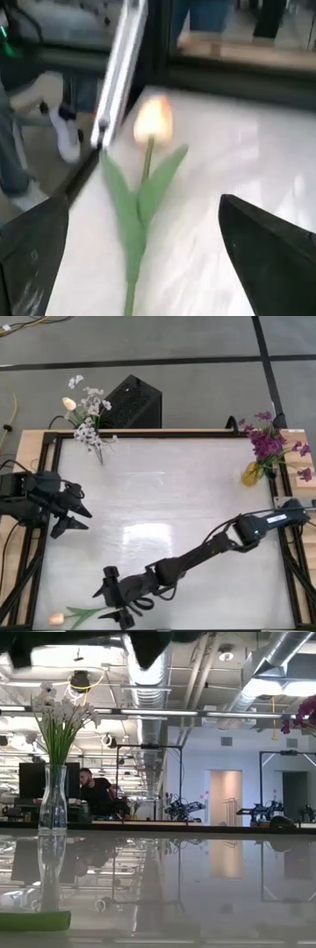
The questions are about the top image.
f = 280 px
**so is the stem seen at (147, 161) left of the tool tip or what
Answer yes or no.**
no

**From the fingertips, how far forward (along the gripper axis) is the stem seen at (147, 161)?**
The along-axis distance from the fingertips to the stem seen at (147, 161) works out to 10.5cm.

